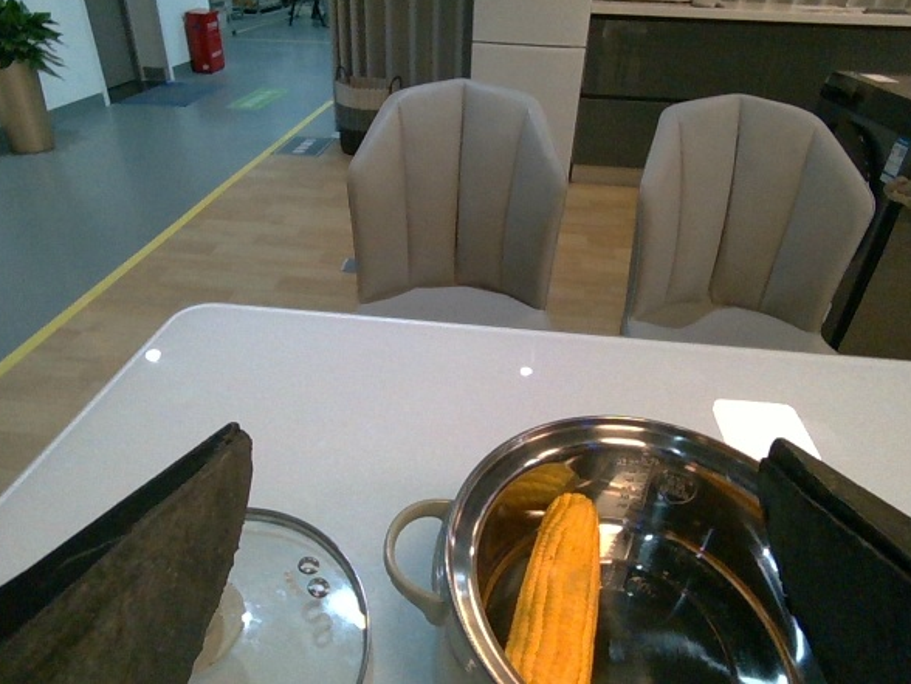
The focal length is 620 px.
The off-center distance of the pot @ [634, 560] from the gripper centerline is 0.126 meters right.
Viewed through the wrist-mounted camera, the pot @ [634, 560] is displaced vertically from the gripper's boresight by 0.299 meters down.
The gripper's remaining advance to be level with the pot @ [634, 560] is 0.217 meters.
